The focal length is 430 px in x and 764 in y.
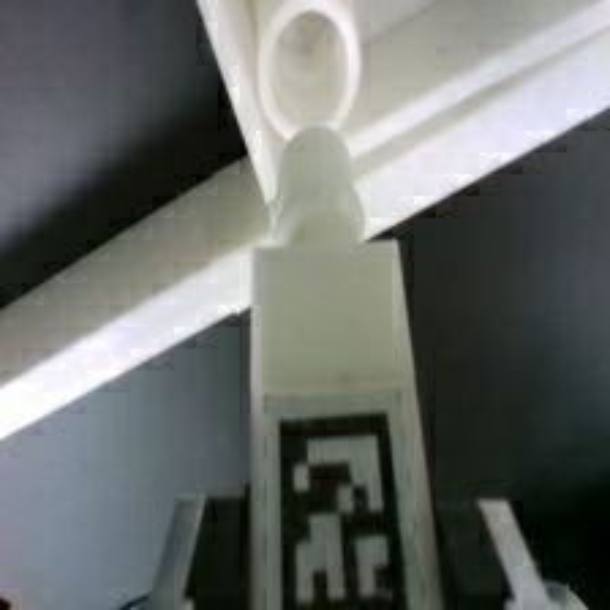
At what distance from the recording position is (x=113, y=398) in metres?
0.269

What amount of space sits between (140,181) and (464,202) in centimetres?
15.5

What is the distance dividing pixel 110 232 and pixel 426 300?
170 millimetres

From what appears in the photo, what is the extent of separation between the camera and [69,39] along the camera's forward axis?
158mm

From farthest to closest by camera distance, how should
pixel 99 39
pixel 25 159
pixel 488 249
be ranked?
pixel 488 249
pixel 25 159
pixel 99 39

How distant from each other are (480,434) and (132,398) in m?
0.255

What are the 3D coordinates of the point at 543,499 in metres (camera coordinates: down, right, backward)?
(0.107, 0.222, -0.410)

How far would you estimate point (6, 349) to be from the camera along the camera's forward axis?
20.6 centimetres

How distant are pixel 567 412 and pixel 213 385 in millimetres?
268

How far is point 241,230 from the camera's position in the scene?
0.580ft

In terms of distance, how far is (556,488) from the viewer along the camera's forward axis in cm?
40.2

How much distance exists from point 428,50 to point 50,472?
0.957 ft

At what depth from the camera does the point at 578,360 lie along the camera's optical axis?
0.981ft

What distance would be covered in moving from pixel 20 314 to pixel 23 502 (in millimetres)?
150

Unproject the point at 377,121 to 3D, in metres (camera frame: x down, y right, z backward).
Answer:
(-0.036, 0.024, -0.155)

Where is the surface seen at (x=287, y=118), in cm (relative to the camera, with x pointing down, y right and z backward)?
(-3.5, -0.8, -14.8)

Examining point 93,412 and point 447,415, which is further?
point 447,415

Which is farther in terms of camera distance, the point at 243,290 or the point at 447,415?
the point at 447,415

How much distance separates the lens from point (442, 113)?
0.154 m

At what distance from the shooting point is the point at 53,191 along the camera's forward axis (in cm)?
18.9

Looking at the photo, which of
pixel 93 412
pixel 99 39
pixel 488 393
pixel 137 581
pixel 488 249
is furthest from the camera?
pixel 137 581

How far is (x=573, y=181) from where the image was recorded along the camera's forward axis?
8.55 inches

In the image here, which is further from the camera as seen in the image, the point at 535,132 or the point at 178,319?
the point at 178,319
